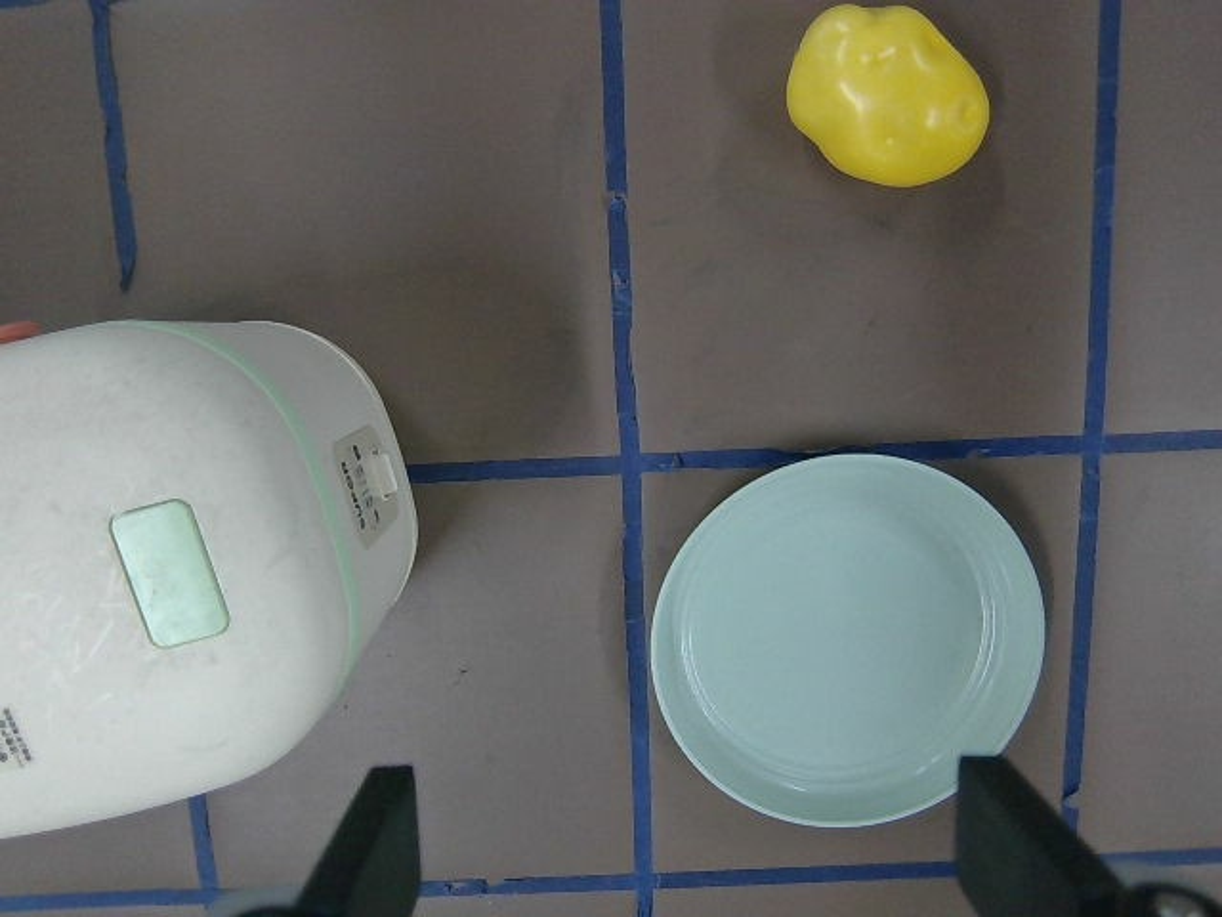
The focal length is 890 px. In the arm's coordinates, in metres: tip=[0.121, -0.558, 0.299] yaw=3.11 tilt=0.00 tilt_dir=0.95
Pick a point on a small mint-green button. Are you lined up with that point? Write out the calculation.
Small mint-green button: pixel (159, 539)
Where the gripper would land: (640, 502)
Error right in the image: about -0.153 m
Error up in the image: about 0.023 m (measured parallel to the ground, though from here the point appears below the landing spot)
Image right, in the arm's axes = (cos(yaw), sin(yaw)) = (cos(3.11), sin(3.11)) = (-1.000, 0.032)
Image up, in the arm's axes = (-sin(yaw), cos(yaw)) = (-0.032, -1.000)
Move = error right * image right + error up * image up = -0.153 * (-1.000, 0.032) + 0.023 * (-0.032, -1.000) = (0.152, -0.028) m
New position = tip + move = (0.121, -0.558) + (0.152, -0.028) = (0.273, -0.586) m
Length of the move = sqrt(0.152^2 + (-0.028)^2) = 0.155 m
Lined up (within 0.02 m)? 0.155 >= 0.02, so no
